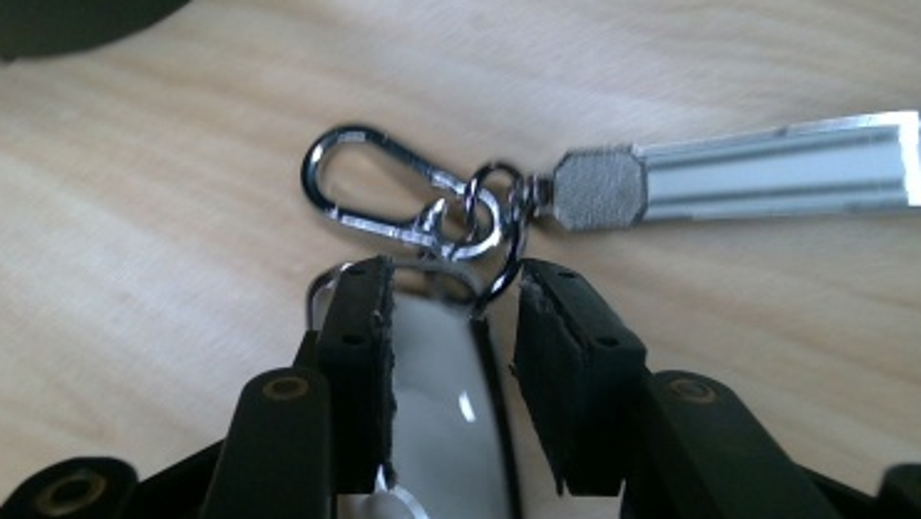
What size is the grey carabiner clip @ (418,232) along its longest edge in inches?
2 inches
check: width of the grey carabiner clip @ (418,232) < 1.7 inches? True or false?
true
